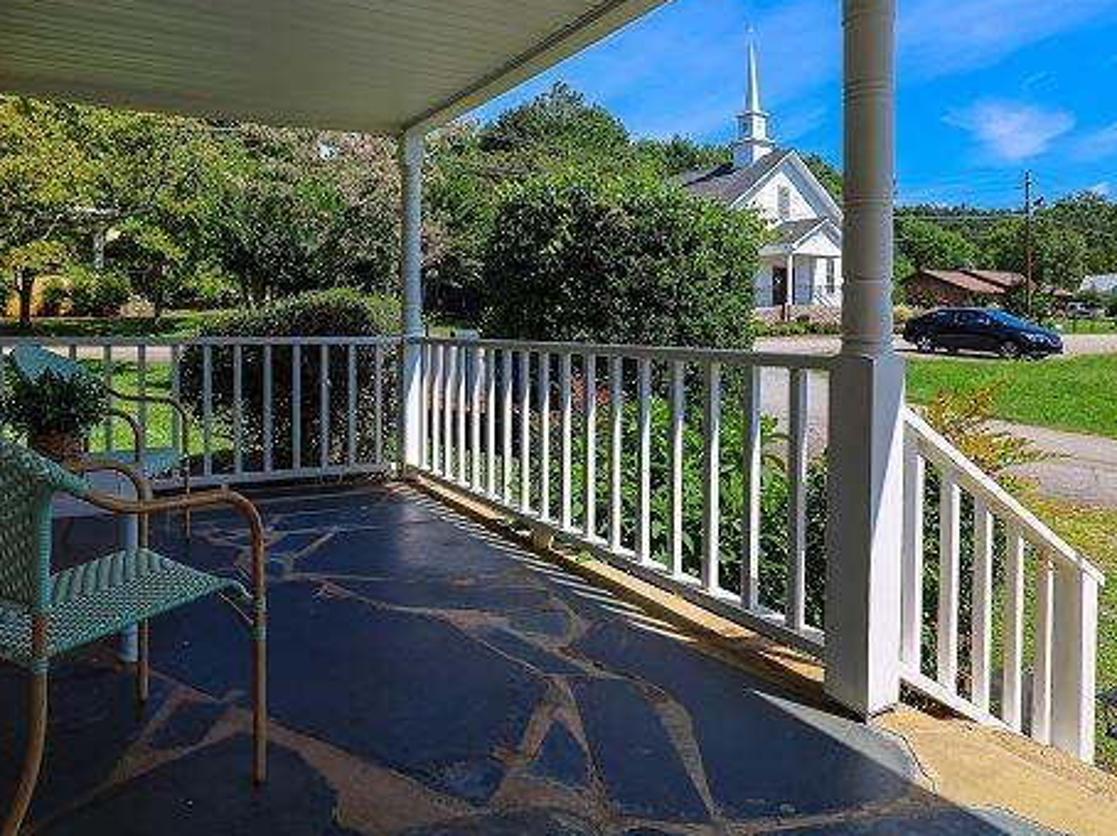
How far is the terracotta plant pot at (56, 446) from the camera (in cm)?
270.7
